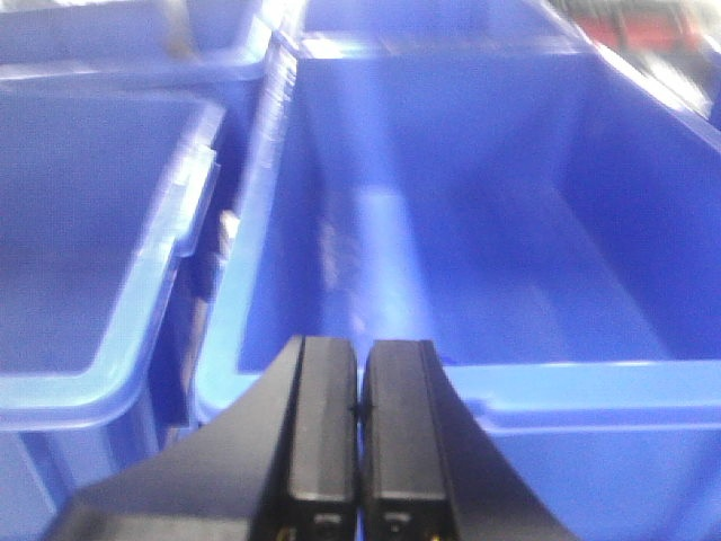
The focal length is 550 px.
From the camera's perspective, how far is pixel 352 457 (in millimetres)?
87

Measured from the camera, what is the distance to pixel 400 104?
0.624 metres

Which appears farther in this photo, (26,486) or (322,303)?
(322,303)

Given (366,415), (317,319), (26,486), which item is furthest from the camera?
(317,319)

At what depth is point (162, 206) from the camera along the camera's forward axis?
0.349 m

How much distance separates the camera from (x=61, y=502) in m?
0.269

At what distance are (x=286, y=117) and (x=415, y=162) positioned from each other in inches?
9.22

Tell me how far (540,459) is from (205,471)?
0.210m

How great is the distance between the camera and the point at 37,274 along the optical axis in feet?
1.834

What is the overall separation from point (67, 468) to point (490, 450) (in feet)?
0.799

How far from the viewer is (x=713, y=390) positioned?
0.226 metres

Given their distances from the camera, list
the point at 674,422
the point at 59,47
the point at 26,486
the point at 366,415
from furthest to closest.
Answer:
1. the point at 59,47
2. the point at 26,486
3. the point at 674,422
4. the point at 366,415

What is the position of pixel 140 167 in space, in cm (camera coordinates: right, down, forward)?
(-19.8, -7.5, 53.3)

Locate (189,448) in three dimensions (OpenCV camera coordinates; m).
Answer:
(-0.022, 0.028, 0.077)

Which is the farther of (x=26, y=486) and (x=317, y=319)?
(x=317, y=319)

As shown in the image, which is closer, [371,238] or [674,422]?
[674,422]

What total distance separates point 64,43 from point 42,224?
0.374m

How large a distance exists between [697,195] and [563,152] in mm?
234

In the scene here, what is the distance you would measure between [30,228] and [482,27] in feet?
2.696

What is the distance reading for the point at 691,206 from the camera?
17.20 inches

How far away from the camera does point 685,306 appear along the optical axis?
1.453 ft

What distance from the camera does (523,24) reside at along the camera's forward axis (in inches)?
32.21

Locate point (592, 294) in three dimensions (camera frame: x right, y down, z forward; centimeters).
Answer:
(22.9, 4.6, 52.4)
